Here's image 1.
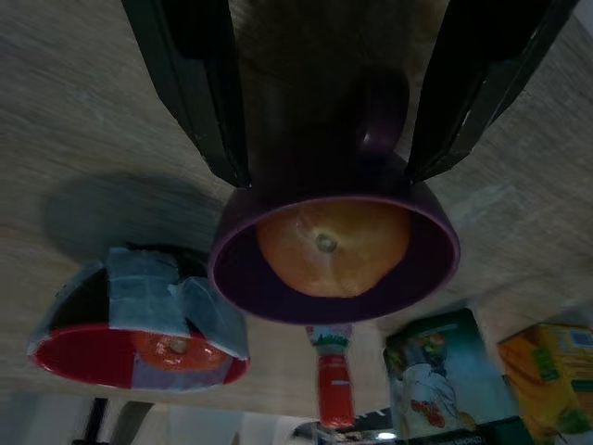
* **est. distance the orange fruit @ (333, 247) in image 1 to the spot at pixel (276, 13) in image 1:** 8.1 cm
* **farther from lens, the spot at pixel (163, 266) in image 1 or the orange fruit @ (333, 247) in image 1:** The spot at pixel (163, 266) in image 1
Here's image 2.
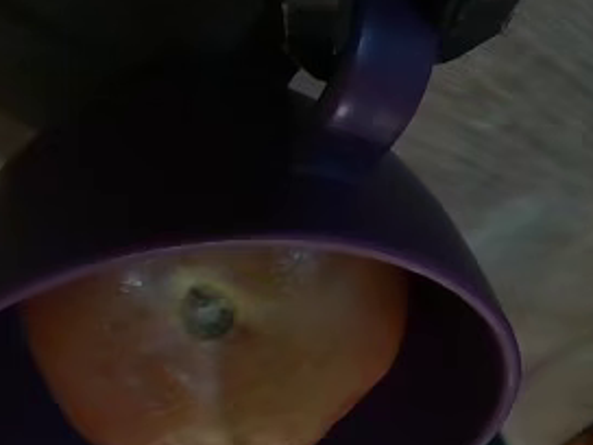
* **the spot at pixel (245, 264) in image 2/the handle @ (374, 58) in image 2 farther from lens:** The spot at pixel (245, 264) in image 2
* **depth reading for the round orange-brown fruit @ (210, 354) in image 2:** 13.7 cm
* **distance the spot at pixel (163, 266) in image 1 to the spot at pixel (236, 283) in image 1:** 6.0 cm
